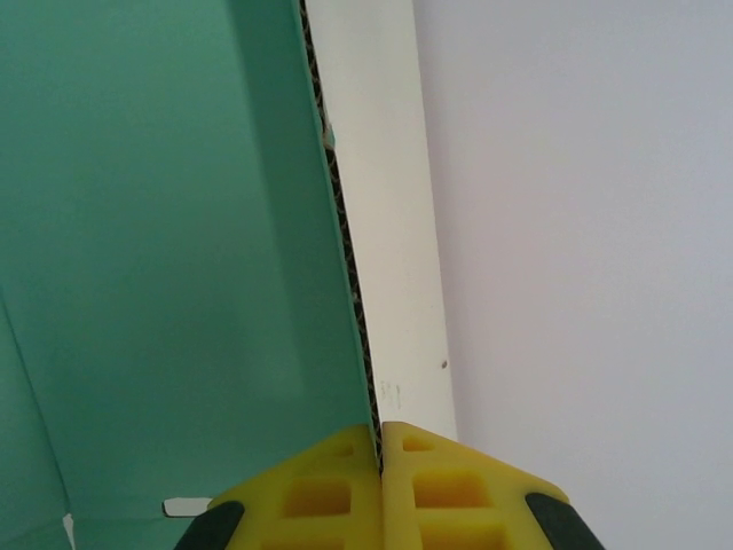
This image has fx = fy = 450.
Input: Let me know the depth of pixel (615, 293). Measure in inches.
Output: 15.8
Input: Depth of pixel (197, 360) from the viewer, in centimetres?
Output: 11.5
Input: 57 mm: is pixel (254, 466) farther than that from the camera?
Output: Yes
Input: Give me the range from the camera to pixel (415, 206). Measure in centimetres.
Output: 43.0
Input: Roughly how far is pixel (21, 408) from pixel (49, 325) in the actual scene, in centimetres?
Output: 2.5
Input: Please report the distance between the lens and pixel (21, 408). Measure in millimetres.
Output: 121
